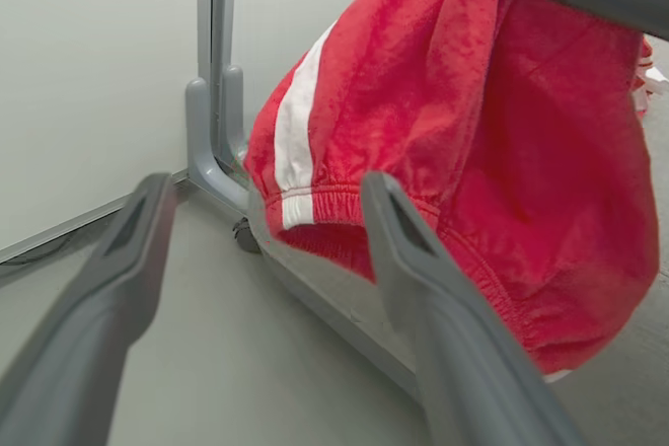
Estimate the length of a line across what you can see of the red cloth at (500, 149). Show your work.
Real size ≈ 16.7 cm
Opposite edges: (245, 162), (644, 143)
Size in the image = sqrt((644 - 245)^2 + (162 - 143)^2) = 399 px
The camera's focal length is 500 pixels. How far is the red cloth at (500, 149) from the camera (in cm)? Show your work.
Depth = focal length * real size / size in the image = 500 * 16.7 / 399 = 20.9 cm
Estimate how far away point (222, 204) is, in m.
0.894
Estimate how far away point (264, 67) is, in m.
0.882
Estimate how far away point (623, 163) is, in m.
0.186
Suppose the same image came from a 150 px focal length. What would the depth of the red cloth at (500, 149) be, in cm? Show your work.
Depth = focal length * real size / size in the image = 150 * 16.7 / 399 = 6.3 cm
